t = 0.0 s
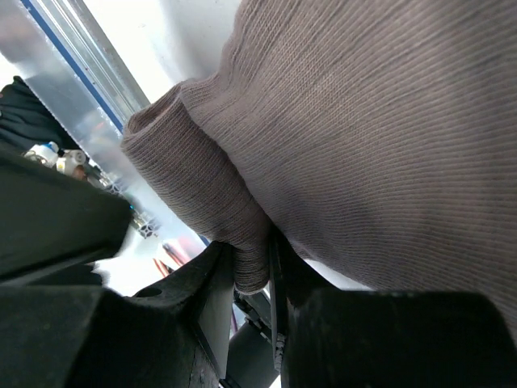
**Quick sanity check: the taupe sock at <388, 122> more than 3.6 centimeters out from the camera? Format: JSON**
{"estimate": true}

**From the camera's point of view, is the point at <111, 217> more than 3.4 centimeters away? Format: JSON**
{"estimate": true}

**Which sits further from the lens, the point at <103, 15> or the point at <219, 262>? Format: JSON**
{"estimate": "point at <103, 15>"}

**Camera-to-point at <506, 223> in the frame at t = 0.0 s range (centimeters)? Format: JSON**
{"estimate_cm": 5.8}

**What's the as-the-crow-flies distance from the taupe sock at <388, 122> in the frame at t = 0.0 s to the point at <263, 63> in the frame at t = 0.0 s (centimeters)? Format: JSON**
{"estimate_cm": 3.1}

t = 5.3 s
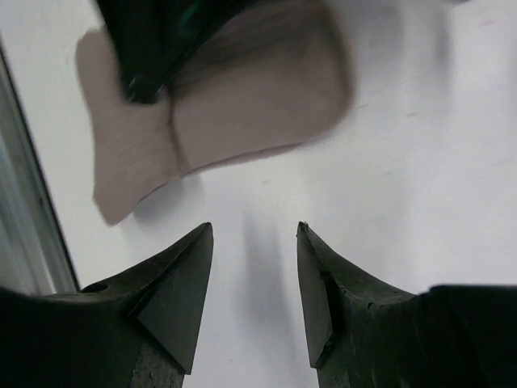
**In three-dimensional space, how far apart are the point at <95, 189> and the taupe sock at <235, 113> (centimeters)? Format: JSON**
{"estimate_cm": 9.2}

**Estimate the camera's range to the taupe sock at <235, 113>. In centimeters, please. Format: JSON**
{"estimate_cm": 19.8}

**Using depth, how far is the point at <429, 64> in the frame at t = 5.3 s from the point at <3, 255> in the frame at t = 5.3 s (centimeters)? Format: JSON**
{"estimate_cm": 30.3}

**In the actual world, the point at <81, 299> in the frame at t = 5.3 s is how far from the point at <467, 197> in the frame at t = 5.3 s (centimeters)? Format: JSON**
{"estimate_cm": 23.8}

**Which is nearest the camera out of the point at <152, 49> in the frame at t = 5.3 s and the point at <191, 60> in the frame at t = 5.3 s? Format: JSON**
{"estimate": "point at <152, 49> in the frame at t = 5.3 s"}

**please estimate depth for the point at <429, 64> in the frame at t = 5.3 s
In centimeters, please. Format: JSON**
{"estimate_cm": 19.7}

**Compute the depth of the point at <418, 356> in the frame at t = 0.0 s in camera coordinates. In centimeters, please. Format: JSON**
{"estimate_cm": 2.9}

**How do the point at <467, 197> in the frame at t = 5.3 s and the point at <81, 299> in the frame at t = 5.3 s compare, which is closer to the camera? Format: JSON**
{"estimate": "point at <81, 299> in the frame at t = 5.3 s"}

